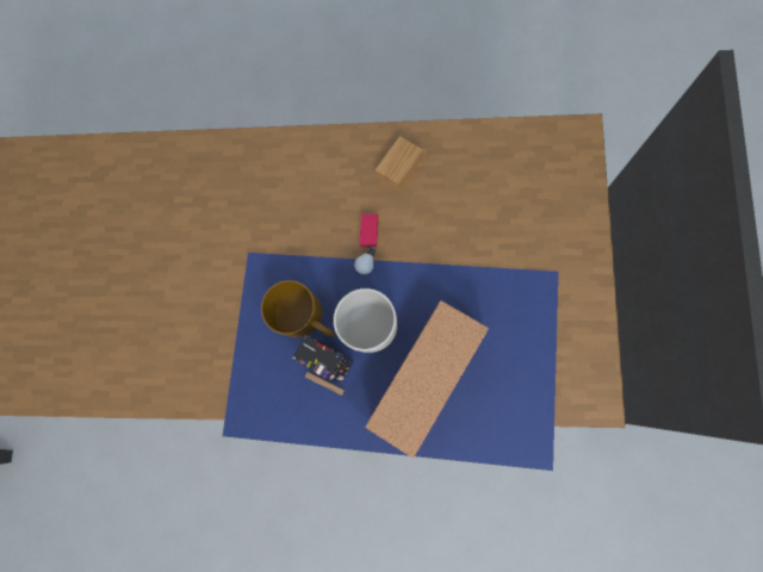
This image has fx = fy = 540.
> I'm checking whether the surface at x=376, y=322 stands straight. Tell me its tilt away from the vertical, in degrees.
90
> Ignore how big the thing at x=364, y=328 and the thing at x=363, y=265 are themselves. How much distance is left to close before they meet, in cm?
4.5
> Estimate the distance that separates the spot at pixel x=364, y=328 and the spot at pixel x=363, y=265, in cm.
10.4
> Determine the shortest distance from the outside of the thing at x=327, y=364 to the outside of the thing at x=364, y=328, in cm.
1.7
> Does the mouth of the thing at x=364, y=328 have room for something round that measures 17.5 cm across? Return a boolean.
false
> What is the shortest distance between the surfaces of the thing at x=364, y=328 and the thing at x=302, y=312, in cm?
1.2
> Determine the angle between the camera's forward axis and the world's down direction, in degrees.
13
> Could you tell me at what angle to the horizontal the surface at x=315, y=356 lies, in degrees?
0
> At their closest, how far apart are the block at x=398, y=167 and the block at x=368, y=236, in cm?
6.0
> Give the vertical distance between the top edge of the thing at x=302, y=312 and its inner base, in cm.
6.2
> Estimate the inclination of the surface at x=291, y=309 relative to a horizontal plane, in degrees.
0
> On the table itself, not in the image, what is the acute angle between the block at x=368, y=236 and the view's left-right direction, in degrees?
87
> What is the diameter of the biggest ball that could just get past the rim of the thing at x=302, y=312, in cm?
8.1
